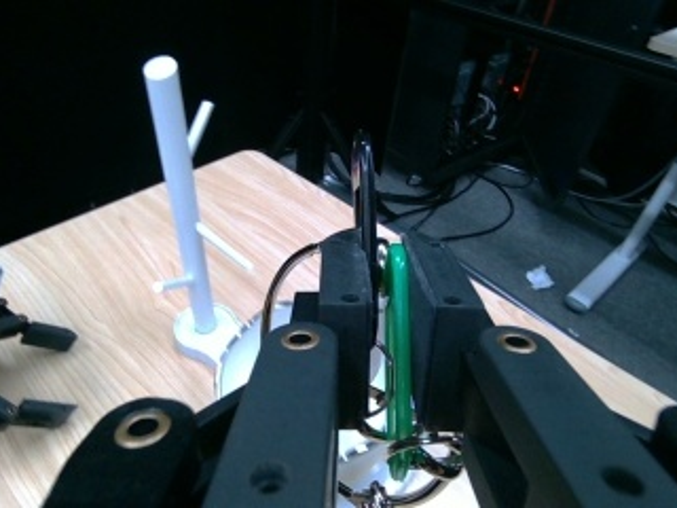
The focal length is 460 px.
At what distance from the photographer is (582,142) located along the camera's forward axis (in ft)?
4.723

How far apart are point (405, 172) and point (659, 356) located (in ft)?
3.371

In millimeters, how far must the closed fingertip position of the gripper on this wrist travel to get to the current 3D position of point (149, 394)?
357

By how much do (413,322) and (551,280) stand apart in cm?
155.0

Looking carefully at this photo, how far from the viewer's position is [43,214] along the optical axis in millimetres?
1079

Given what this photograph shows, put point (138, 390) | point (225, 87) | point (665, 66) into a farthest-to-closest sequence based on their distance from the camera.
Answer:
point (225, 87) → point (665, 66) → point (138, 390)

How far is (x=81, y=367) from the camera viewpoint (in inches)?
16.47

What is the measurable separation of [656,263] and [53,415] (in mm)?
1823

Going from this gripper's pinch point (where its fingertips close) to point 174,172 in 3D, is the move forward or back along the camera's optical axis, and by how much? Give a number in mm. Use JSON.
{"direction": "forward", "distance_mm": 211}

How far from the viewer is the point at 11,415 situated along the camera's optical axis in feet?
1.089

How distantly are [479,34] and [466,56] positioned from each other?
0.284 feet

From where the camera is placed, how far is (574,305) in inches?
55.00

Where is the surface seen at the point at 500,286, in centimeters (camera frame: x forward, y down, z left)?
(147.5, 10.6, -52.2)

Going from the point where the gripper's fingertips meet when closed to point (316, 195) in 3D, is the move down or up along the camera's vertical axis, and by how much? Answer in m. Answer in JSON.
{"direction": "up", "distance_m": 0.087}

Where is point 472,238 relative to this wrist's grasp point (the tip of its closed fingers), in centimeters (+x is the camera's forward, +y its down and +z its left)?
(153.2, -6.4, -47.3)

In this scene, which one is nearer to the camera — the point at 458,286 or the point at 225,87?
the point at 458,286

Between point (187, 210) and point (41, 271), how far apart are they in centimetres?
26.8

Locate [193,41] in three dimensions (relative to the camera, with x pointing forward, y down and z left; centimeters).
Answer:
(120.4, -55.8, 37.9)

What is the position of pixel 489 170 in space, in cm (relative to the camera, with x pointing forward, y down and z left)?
(198.1, -36.2, -65.6)

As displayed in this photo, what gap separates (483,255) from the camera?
5.197 feet

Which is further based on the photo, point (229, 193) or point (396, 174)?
point (396, 174)

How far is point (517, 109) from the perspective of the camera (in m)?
1.921

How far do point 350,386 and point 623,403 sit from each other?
0.439 metres

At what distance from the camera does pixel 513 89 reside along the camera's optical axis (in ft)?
6.259

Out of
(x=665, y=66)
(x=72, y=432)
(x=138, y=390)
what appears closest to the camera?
(x=72, y=432)

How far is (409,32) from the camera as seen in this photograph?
1439mm

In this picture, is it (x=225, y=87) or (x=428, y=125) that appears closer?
(x=225, y=87)
